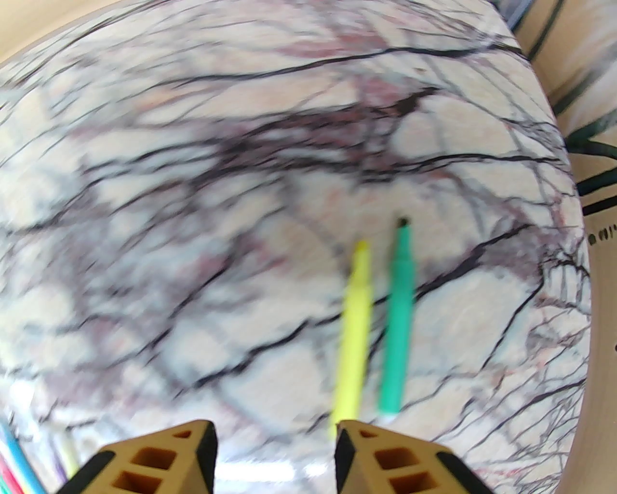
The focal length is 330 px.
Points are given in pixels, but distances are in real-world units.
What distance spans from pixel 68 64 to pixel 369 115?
0.914 feet

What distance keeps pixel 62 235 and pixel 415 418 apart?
0.903ft

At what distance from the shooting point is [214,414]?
179mm

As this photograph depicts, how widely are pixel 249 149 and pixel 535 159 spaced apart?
0.769 feet

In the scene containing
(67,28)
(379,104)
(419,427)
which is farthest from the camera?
(67,28)

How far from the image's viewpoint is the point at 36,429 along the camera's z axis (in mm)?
178

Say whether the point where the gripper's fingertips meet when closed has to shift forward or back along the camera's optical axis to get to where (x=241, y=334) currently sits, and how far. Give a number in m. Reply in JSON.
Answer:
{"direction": "forward", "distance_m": 0.095}

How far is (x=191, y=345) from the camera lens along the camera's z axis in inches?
7.29

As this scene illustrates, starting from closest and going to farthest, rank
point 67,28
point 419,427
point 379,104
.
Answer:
point 419,427 → point 379,104 → point 67,28

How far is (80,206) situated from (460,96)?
0.981ft

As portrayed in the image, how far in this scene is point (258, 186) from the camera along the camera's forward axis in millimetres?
196

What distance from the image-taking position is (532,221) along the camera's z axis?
0.615 ft

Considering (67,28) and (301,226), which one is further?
(67,28)

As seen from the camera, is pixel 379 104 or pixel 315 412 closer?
pixel 315 412

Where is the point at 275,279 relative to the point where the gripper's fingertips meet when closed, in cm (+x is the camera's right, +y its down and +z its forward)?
(-0.3, -3.2, 9.9)

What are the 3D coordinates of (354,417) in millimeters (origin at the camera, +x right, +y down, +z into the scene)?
(44, 96, 164)

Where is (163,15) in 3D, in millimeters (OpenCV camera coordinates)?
(-104, -215, 220)

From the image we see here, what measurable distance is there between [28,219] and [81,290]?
84 millimetres

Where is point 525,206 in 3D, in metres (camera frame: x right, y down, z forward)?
(0.191, -0.034, 0.189)

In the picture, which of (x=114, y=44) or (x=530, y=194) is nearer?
(x=530, y=194)

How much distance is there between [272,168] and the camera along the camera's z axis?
0.645ft

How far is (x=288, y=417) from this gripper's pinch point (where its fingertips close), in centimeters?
10.3

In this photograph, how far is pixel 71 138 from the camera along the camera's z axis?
0.206 meters

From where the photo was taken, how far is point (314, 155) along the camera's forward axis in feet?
0.646

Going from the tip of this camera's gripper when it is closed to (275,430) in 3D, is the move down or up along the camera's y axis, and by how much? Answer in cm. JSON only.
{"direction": "down", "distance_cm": 6.2}

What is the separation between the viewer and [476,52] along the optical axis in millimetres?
207

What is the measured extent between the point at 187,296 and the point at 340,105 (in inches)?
6.25
